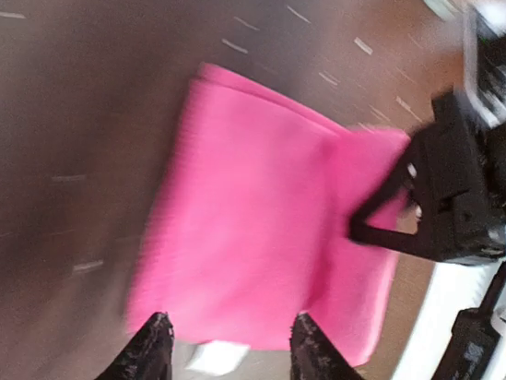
The side of the gripper that the towel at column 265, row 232 is on is the right.
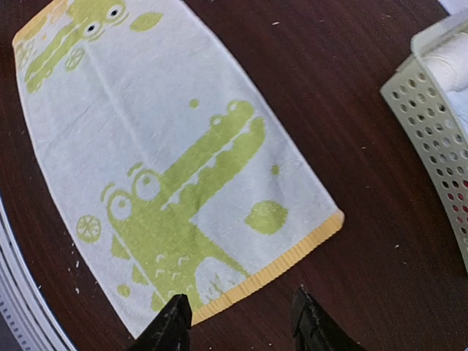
The side of the gripper that the basket at column 431, row 123 is on is the right.
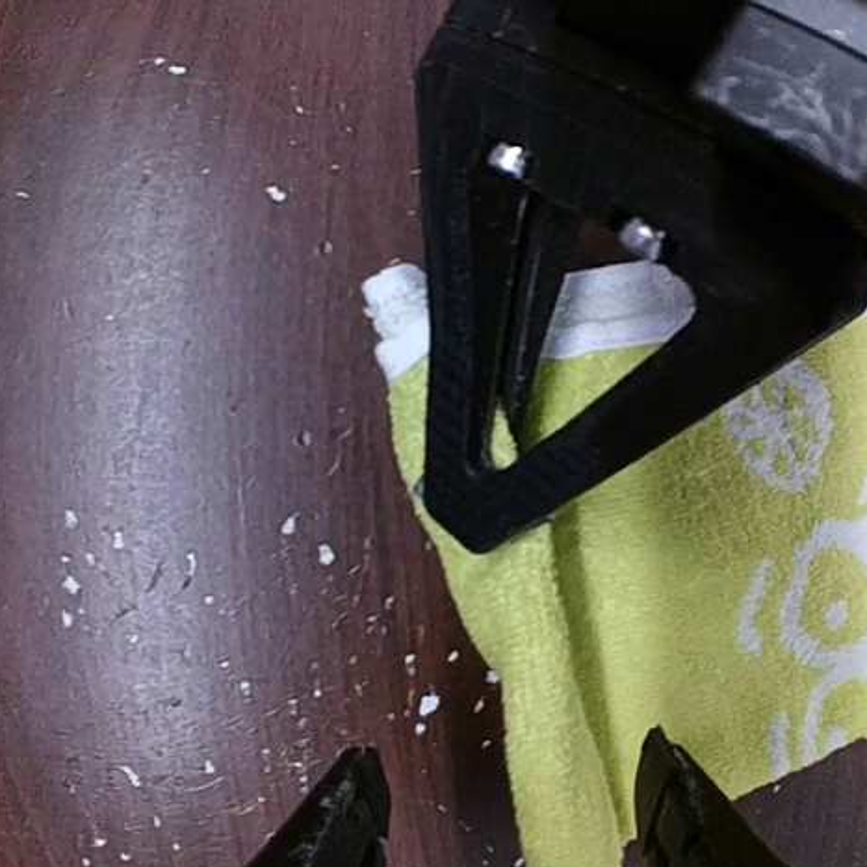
The side of the gripper that the towel at column 737, row 557 is on is the right.
